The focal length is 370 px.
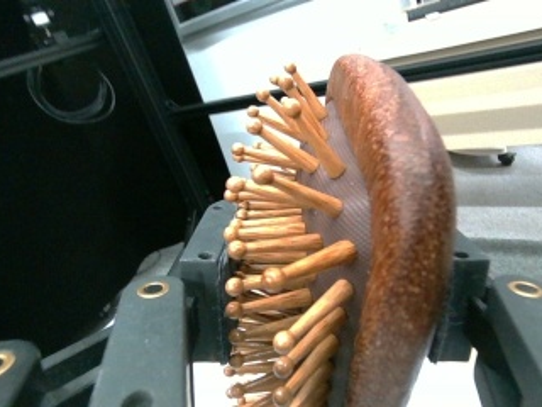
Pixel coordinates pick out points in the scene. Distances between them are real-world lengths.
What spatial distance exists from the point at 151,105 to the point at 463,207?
1.288 m

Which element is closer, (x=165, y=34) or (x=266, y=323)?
(x=266, y=323)

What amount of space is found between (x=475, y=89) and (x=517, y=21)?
0.750 ft

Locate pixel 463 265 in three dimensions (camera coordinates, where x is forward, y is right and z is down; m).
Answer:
(0.078, 0.041, 0.013)

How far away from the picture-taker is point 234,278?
87 millimetres

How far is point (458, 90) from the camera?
45.00 inches

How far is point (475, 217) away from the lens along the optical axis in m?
1.409

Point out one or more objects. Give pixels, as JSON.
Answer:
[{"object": "brown wooden paddle hairbrush", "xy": [368, 246]}]

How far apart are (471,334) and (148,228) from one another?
1.587m

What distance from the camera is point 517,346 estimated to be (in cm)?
6.1

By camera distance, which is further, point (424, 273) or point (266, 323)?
point (266, 323)

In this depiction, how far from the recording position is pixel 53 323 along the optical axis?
129.7 cm

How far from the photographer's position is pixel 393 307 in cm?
6.1

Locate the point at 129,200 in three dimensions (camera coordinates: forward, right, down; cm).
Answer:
(148.3, -56.0, -1.0)

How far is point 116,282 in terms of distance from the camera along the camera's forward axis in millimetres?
1478

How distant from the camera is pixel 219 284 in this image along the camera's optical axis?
0.275ft

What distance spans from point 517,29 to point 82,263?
154.4cm

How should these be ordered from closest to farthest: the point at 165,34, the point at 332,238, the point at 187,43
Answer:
the point at 332,238
the point at 165,34
the point at 187,43
